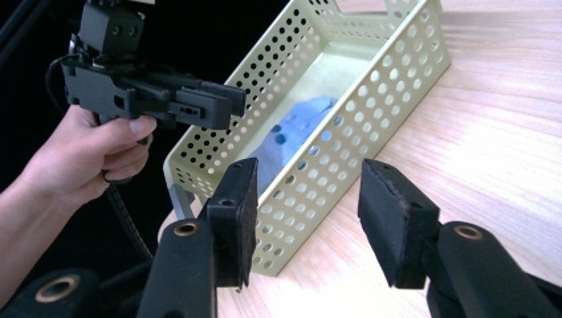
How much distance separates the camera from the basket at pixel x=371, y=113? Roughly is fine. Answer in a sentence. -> The depth of the basket at pixel x=371, y=113 is 0.24 m.
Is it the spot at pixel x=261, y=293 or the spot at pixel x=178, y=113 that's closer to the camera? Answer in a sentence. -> Of the spot at pixel x=261, y=293 and the spot at pixel x=178, y=113, the lower depth value goes to the spot at pixel x=178, y=113.
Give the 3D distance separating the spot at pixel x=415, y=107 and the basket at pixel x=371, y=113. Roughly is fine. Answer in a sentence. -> The real-world distance between the spot at pixel x=415, y=107 and the basket at pixel x=371, y=113 is approximately 0.06 m.
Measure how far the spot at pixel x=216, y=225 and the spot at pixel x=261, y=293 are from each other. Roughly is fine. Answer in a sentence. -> Between the spot at pixel x=216, y=225 and the spot at pixel x=261, y=293, the distance is 0.24 m.
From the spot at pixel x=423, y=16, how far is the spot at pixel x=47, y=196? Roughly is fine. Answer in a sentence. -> Going straight from the spot at pixel x=423, y=16 to the spot at pixel x=47, y=196 covers 0.34 m.
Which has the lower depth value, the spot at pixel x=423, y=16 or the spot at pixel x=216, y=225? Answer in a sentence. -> Between the spot at pixel x=423, y=16 and the spot at pixel x=216, y=225, the one more in the foreground is the spot at pixel x=216, y=225.
